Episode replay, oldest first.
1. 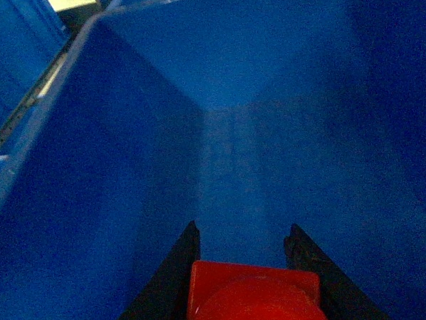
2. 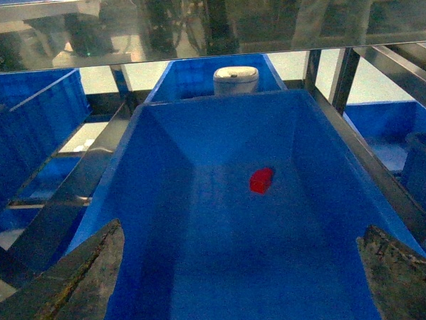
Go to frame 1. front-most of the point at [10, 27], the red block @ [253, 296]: red block @ [253, 296]
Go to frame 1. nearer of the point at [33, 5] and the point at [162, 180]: point at [162, 180]
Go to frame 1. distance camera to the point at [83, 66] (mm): 288
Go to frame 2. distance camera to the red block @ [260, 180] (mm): 584
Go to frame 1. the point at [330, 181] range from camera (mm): 325
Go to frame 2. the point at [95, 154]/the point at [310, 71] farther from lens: point at [310, 71]
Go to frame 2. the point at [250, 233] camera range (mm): 514
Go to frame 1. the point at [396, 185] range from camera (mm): 303
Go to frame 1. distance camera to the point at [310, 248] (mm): 82
